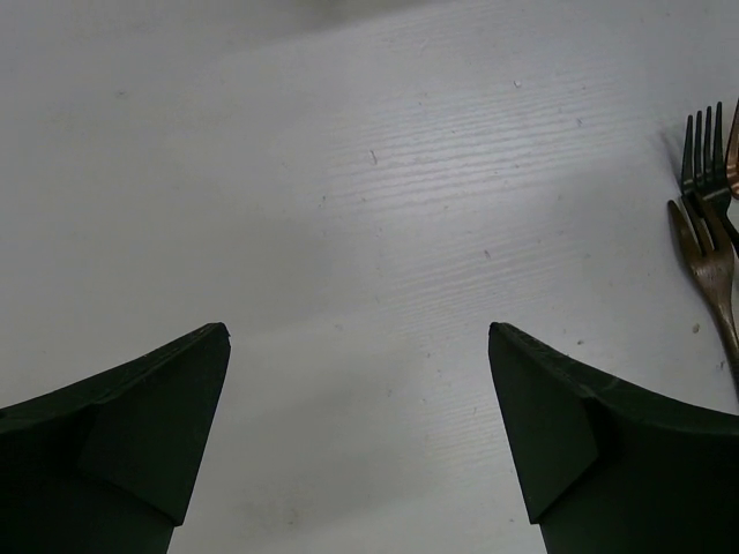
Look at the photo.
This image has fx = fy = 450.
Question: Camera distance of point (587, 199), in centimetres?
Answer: 25.0 cm or so.

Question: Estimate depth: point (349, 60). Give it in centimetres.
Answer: It's 23.8 cm away.

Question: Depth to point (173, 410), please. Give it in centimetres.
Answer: Its depth is about 10.9 cm.

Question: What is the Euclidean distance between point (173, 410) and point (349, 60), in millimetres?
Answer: Around 200 mm.

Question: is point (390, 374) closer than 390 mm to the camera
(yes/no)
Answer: Yes.

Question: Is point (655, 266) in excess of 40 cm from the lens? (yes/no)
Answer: No.

